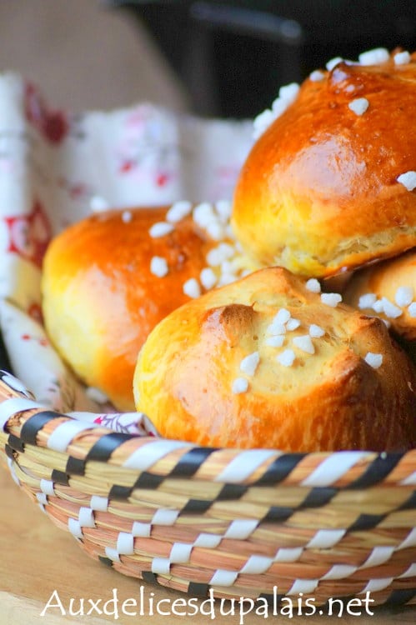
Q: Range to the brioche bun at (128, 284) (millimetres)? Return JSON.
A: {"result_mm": 451}
